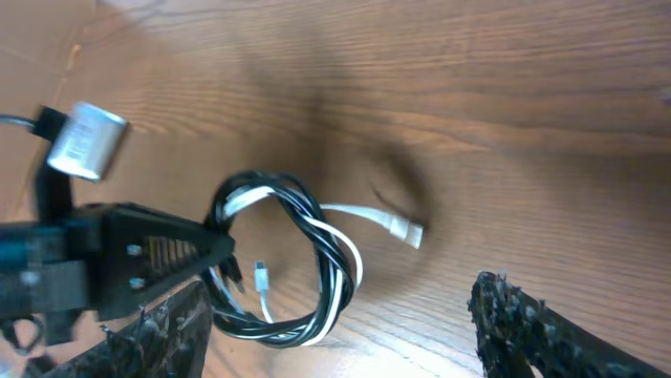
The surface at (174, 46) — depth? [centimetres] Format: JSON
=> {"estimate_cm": 56.5}
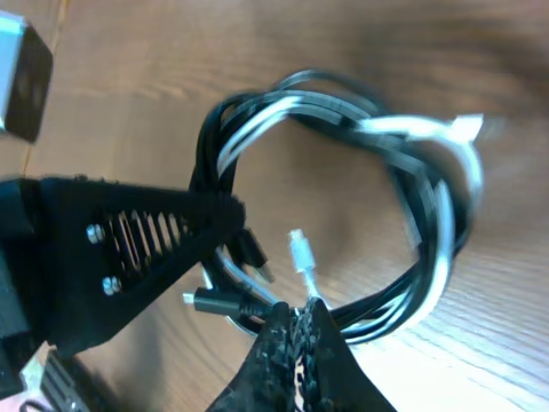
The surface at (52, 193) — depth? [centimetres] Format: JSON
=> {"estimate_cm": 13.1}
